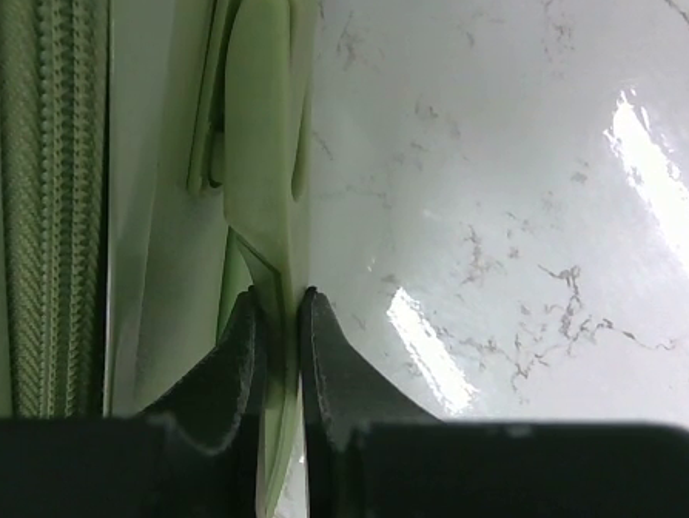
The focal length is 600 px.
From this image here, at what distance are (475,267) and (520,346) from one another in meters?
0.030

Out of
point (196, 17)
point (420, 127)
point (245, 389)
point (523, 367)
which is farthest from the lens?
point (523, 367)

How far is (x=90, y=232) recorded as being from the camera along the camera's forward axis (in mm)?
95

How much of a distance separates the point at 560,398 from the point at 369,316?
6.7 centimetres

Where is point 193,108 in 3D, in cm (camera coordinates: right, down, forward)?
(-3.1, -3.1, 11.9)

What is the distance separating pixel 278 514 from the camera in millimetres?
269

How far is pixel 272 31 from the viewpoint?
0.120 metres

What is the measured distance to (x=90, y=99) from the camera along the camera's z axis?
0.088 m

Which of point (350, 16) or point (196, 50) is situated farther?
point (350, 16)

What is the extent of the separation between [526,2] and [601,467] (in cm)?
15.2

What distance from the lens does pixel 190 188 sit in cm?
12.2

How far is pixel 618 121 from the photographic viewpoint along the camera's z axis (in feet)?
0.541

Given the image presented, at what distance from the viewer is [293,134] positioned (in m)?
0.125

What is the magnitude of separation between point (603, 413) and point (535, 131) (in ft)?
0.307

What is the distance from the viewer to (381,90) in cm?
18.1

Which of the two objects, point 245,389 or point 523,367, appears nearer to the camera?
point 245,389

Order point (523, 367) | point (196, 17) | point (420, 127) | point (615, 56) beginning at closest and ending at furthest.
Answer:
point (196, 17)
point (615, 56)
point (420, 127)
point (523, 367)

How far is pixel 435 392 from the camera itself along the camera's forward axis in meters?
0.218

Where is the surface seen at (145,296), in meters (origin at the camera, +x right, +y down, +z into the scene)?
(-0.038, 0.007, 0.113)

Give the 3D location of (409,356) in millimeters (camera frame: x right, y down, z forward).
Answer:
(22, 34, 215)

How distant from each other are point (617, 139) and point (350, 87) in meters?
0.076

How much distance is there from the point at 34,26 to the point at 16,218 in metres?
0.028
